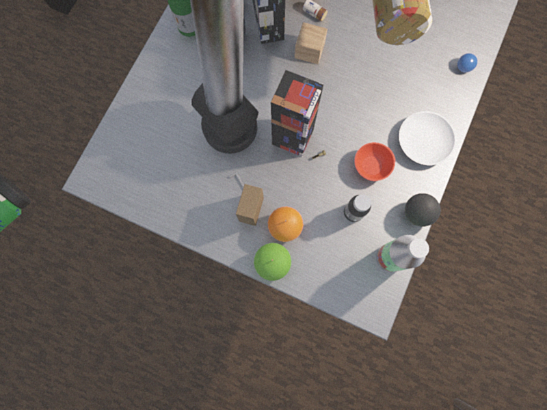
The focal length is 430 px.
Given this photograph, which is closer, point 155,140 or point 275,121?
point 275,121

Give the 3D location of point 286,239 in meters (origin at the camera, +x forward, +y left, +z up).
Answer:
(0.813, -0.025, -0.066)

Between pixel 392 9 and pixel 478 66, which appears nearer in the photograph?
pixel 392 9

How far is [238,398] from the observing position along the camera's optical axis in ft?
5.187

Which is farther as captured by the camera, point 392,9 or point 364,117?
point 364,117

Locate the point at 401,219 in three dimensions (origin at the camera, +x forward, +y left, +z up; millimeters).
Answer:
(865, -261, -28)

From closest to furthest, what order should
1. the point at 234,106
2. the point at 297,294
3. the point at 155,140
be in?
1. the point at 234,106
2. the point at 297,294
3. the point at 155,140

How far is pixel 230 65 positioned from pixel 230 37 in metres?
0.063

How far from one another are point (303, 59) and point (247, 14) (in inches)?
6.75

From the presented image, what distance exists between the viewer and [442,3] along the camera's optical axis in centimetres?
96.8

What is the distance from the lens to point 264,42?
0.946 m

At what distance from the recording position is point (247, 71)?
936 millimetres

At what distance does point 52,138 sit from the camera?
5.909 ft

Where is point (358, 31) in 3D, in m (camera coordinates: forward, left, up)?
(0.954, -0.191, 0.389)

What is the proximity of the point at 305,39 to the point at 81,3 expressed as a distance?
1.519 m

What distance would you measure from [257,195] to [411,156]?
0.335m

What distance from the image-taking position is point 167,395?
1.585m

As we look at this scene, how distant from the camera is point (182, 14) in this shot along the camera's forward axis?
0.878m

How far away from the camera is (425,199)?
80.9cm

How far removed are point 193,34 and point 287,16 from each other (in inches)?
8.46

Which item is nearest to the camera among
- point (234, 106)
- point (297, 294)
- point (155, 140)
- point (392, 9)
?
point (392, 9)

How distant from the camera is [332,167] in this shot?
0.889 metres

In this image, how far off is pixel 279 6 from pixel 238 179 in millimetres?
351
